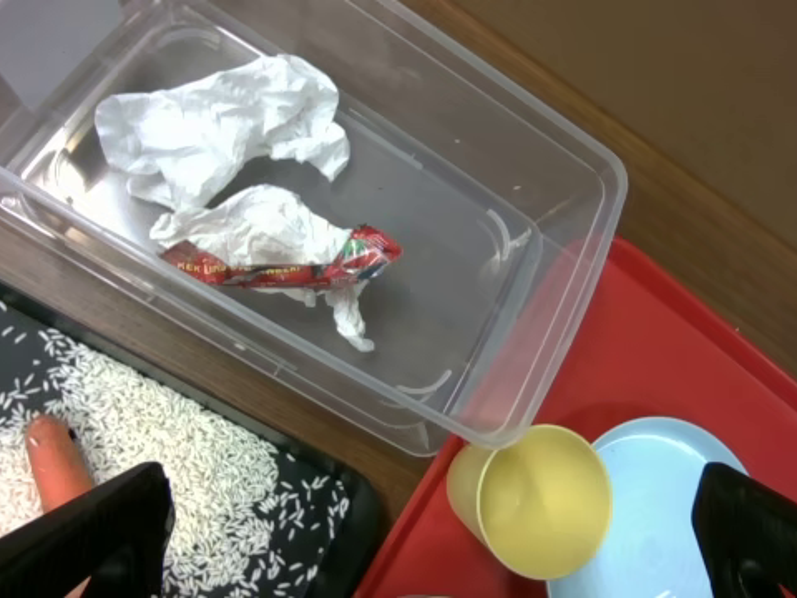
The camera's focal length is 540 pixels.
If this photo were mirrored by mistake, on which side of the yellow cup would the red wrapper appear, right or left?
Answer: right
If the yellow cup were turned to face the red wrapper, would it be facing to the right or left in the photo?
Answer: left
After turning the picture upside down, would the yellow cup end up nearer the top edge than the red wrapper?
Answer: yes
